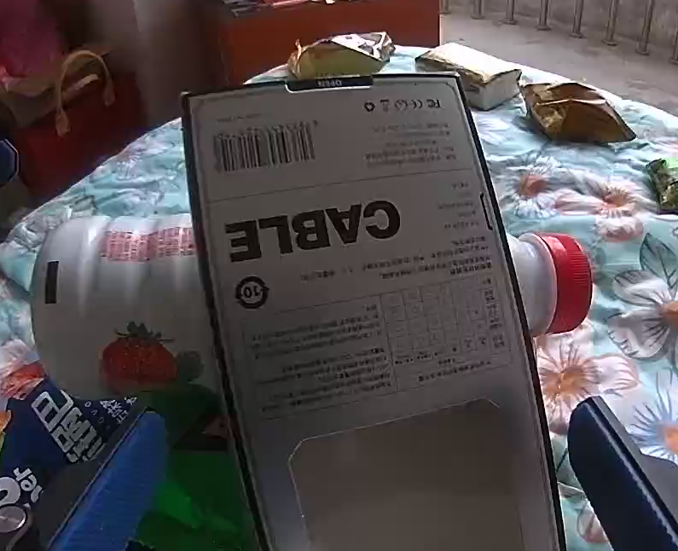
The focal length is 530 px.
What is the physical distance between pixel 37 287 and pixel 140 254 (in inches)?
1.46

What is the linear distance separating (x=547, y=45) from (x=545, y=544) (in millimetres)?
2166

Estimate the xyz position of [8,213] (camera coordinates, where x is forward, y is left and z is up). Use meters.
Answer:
(1.219, 0.901, 0.162)

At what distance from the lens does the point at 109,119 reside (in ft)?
4.092

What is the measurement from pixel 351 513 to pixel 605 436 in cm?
6.7

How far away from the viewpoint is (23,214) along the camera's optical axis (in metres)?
1.217

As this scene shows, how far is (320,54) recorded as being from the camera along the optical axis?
45.0 centimetres

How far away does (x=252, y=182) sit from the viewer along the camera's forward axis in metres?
0.129

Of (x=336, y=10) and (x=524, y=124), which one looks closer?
(x=524, y=124)

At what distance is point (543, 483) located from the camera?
0.435 feet

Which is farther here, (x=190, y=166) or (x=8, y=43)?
(x=8, y=43)

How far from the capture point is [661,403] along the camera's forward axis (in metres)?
0.197

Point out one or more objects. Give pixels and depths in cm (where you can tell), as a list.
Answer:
- grey cable box (370, 370)
- red cap (561, 278): 18.5 cm

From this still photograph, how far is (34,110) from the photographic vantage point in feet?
3.540

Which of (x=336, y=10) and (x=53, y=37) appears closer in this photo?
(x=336, y=10)

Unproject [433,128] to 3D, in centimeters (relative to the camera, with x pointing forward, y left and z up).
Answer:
(14.3, -2.6, 4.1)

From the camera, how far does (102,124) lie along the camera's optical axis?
123.2cm

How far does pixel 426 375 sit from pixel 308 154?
0.064m
